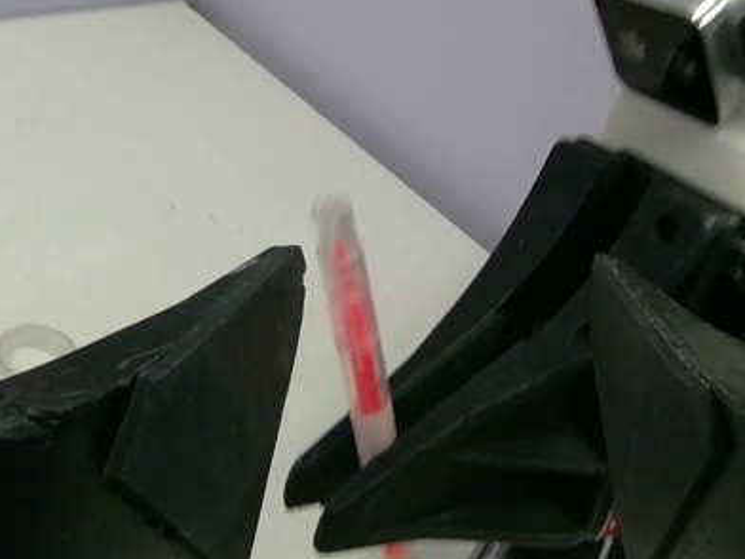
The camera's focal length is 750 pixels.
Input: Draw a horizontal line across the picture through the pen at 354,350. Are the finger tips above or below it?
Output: above
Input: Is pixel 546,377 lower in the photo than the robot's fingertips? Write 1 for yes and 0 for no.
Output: 1
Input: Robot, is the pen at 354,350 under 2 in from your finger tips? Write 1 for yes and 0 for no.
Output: 1
